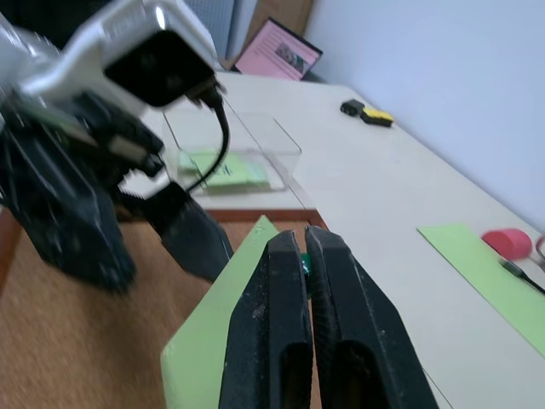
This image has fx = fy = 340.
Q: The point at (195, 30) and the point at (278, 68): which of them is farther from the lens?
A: the point at (278, 68)
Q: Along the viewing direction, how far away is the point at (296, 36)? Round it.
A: 100 centimeters
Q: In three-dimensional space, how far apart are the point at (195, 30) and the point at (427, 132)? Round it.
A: 70 centimeters
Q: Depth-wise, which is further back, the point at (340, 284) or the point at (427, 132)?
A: the point at (427, 132)
